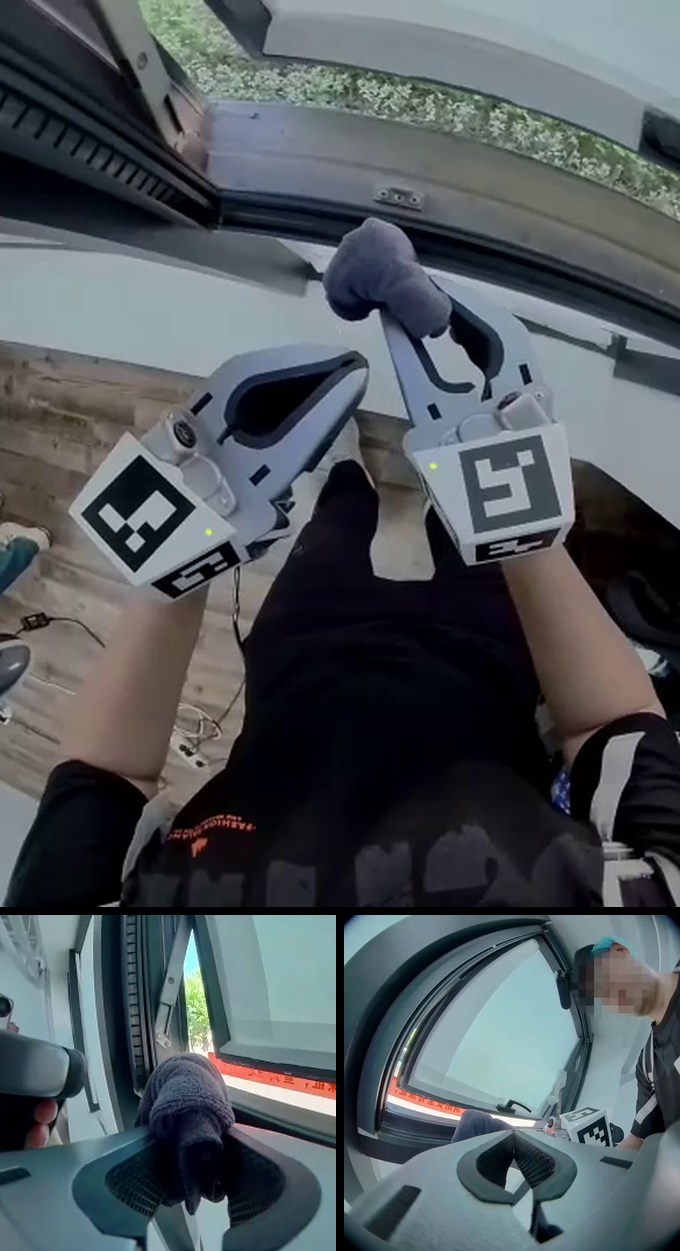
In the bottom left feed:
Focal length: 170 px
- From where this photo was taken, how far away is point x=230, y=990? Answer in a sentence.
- The camera is separated from point x=230, y=990 by 28cm.
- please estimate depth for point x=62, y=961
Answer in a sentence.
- Point x=62, y=961 appears at a camera distance of 165cm.
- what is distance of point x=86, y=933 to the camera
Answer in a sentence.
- In camera coordinates, point x=86, y=933 has a depth of 103cm.
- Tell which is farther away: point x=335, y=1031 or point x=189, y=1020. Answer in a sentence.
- Between point x=335, y=1031 and point x=189, y=1020, the object deeper in the scene is point x=189, y=1020.
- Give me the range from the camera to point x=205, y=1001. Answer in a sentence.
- The distance between the lens and point x=205, y=1001 is 30cm.
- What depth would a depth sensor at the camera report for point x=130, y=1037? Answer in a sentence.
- In camera coordinates, point x=130, y=1037 has a depth of 25cm.
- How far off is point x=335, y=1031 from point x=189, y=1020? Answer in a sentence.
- Between point x=189, y=1020 and point x=335, y=1031, the distance is 26cm.
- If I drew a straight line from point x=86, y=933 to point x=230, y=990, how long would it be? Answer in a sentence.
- The 3D distance between point x=86, y=933 and point x=230, y=990 comes to 145cm.
